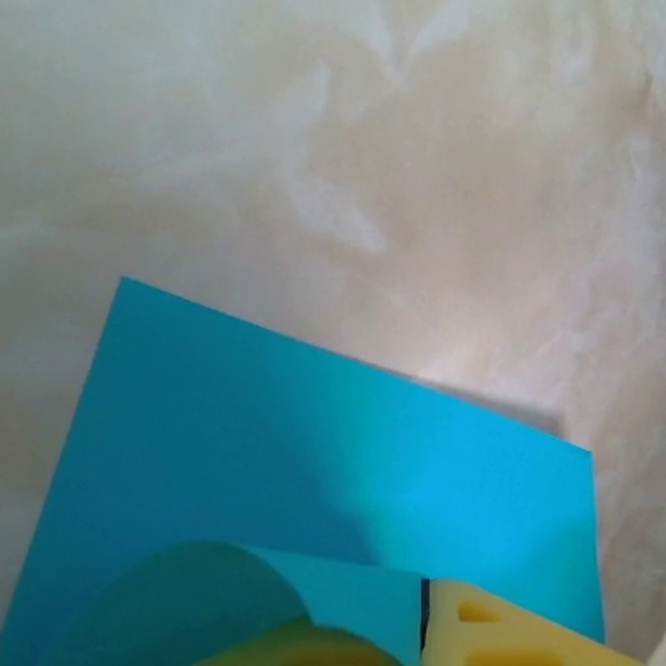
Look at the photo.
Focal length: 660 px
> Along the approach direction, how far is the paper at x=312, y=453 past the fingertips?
0.9 cm
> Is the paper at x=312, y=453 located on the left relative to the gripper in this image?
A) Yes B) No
A) Yes
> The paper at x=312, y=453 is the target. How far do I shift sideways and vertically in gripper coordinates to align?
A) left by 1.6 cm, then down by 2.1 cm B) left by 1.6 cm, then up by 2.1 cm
B) left by 1.6 cm, then up by 2.1 cm
